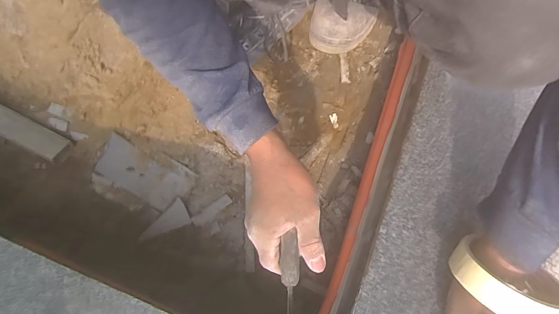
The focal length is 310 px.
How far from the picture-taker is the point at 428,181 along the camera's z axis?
33.9cm

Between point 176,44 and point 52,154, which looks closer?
point 176,44

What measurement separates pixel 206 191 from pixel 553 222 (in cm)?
44.2

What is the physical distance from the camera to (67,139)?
0.491 meters

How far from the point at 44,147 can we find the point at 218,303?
36.1cm

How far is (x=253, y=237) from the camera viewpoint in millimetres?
300

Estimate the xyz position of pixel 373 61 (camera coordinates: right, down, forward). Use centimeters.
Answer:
(16.8, -17.0, 55.7)

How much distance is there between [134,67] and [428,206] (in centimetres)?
47.3

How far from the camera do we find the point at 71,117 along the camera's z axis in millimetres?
514

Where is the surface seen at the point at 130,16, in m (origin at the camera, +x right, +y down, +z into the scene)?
(-0.125, -0.118, 0.262)

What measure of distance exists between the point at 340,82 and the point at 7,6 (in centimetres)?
54.7

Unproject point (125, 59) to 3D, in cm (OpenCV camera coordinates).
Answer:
(-24.8, -15.7, 50.2)

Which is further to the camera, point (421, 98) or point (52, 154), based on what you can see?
point (52, 154)

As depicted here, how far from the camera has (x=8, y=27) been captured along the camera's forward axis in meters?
0.506

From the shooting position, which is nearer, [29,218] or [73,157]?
[29,218]

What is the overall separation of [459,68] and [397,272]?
199mm

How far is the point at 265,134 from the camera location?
0.296 metres

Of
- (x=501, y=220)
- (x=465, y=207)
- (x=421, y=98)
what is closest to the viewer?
(x=501, y=220)

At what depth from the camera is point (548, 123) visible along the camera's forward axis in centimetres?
22.9

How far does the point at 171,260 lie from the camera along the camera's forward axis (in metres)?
0.487

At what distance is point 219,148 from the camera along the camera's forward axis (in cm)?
53.1

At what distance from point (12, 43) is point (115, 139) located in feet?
0.814

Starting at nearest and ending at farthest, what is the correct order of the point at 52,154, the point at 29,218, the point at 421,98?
1. the point at 421,98
2. the point at 29,218
3. the point at 52,154
